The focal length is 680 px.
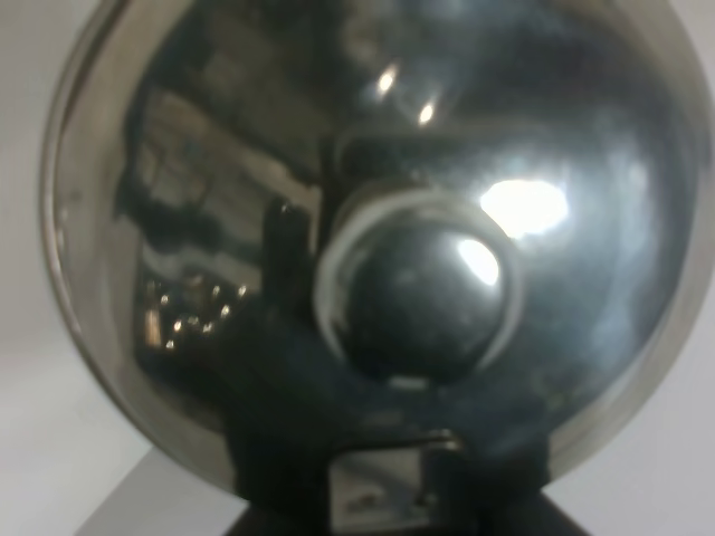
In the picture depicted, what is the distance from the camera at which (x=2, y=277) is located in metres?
0.209

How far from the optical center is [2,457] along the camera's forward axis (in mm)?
260
